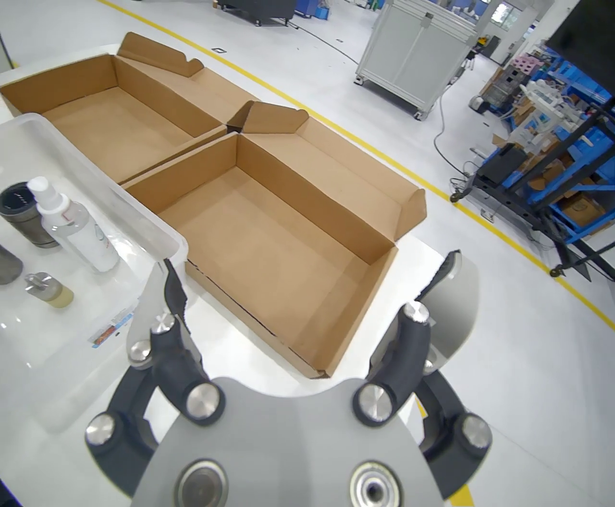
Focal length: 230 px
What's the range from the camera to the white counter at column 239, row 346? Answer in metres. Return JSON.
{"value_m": 0.281}
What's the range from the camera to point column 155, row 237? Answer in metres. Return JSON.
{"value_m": 0.265}
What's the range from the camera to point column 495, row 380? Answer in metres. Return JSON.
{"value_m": 0.992}
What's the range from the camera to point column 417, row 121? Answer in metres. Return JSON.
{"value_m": 2.362}
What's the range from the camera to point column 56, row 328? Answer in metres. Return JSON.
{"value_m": 0.244}
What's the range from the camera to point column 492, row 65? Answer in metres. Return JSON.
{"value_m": 4.655}
